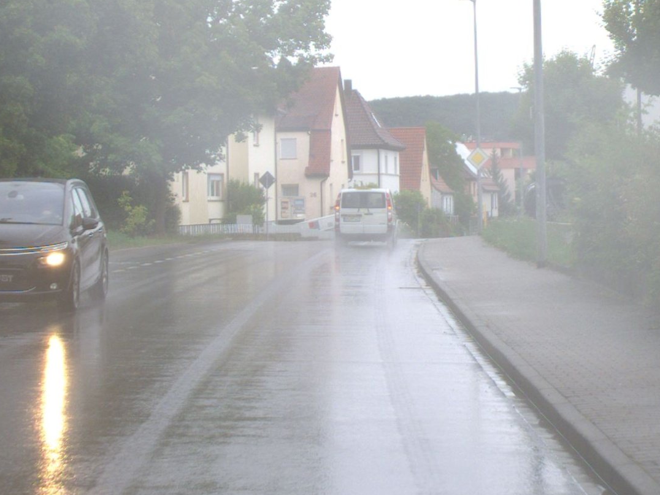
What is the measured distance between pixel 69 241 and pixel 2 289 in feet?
3.28

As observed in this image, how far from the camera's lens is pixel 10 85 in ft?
117

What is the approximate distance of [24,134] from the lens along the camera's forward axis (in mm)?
35287

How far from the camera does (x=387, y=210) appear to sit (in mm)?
64387

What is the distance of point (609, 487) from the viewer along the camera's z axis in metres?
10.7

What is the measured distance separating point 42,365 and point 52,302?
3.68 feet

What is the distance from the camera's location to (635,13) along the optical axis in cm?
3960

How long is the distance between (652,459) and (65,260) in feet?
50.6

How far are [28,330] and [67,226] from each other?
1355 millimetres

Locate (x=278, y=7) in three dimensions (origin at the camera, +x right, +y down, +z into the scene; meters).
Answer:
(-1.64, -7.69, 67.53)

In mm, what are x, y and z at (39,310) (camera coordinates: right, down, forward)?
(-3478, 741, 25193)

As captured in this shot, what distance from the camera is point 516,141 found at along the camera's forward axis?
72636mm

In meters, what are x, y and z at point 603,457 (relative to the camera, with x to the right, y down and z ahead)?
(1.51, 1.16, 11.63)

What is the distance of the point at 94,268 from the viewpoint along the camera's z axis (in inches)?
1014

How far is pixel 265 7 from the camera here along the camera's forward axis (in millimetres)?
68737

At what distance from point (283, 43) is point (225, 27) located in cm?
439

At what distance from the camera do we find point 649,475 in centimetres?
1056
